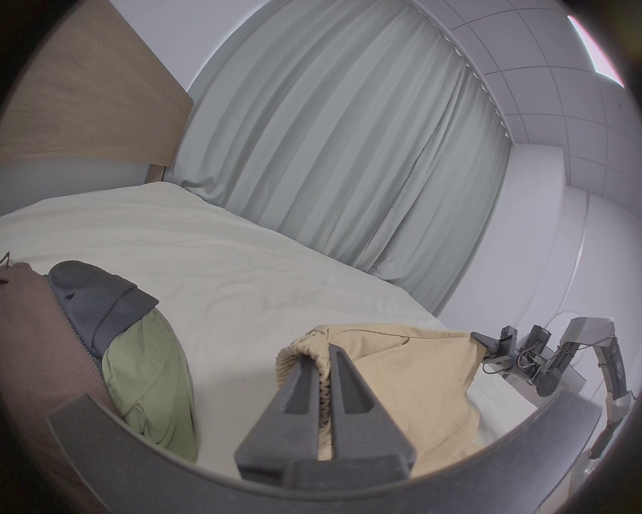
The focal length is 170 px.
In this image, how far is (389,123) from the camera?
0.931 meters

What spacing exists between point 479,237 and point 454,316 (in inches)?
38.77

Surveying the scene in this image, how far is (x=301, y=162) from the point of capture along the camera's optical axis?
92.2cm

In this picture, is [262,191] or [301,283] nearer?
[301,283]

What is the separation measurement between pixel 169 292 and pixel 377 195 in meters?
1.217

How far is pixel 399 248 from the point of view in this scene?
4.374ft

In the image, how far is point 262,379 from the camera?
186mm

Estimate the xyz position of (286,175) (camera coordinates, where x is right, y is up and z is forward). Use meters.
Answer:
(-0.194, 0.466, 0.920)

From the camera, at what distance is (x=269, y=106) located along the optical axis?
0.747m

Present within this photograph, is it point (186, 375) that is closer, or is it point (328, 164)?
point (186, 375)

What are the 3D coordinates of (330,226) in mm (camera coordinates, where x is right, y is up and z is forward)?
(62, 206, 1127)

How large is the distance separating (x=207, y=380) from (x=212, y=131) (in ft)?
3.487

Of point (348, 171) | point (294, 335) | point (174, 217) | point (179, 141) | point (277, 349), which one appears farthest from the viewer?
point (348, 171)

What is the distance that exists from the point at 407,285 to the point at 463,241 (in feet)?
2.768

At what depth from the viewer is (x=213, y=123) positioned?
2.216 ft

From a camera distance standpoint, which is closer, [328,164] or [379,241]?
[328,164]

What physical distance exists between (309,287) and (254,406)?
0.396 meters

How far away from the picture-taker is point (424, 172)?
1.097 metres

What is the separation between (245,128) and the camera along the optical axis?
30.08 inches

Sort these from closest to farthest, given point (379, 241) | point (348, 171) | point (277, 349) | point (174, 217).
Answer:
1. point (277, 349)
2. point (174, 217)
3. point (348, 171)
4. point (379, 241)

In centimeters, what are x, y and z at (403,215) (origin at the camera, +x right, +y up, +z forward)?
(62.1, 31.6, 120.6)

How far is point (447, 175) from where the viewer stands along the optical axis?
119.2 cm

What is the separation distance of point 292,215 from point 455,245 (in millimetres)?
1669
